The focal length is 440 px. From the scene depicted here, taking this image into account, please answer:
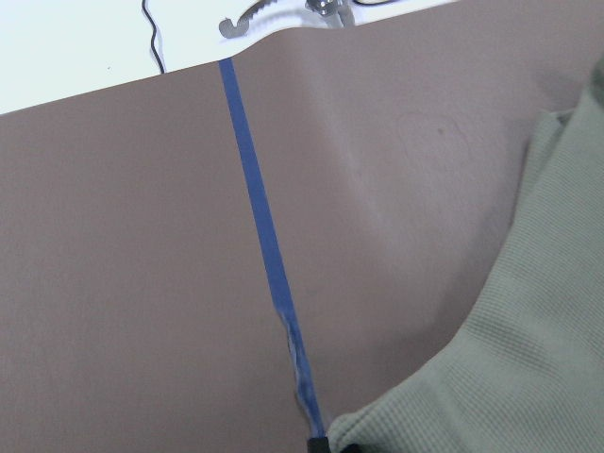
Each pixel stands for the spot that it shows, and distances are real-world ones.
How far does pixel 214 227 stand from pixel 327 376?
0.107 m

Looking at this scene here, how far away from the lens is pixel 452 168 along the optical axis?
0.263 m

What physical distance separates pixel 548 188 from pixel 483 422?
0.139m

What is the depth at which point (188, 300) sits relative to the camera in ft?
0.779

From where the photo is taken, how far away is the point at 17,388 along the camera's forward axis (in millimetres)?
222

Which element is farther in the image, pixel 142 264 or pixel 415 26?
pixel 415 26

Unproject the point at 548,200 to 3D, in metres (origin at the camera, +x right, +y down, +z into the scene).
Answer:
(0.138, -0.016, 0.245)

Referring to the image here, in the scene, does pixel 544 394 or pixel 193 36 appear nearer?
pixel 544 394

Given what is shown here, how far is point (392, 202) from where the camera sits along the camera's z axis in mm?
255

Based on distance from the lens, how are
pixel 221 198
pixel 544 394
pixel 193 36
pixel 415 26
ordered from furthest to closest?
pixel 193 36
pixel 415 26
pixel 221 198
pixel 544 394

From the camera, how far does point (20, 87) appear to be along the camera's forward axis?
1.646 ft

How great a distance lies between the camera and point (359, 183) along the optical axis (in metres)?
0.264

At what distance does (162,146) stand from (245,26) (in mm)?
279

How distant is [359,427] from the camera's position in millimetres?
168

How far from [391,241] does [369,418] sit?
10.2cm

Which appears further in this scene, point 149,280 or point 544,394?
point 149,280

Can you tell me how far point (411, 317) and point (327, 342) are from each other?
0.044 m

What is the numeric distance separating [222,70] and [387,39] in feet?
0.409

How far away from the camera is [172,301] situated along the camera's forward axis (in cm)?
23.8

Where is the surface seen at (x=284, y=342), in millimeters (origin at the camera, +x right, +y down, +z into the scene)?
(-9, 57, 221)

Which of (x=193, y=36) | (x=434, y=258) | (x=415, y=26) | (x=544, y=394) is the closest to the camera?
(x=544, y=394)

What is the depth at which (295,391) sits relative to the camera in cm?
20.8

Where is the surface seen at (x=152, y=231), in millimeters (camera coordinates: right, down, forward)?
(-89, 2, 262)
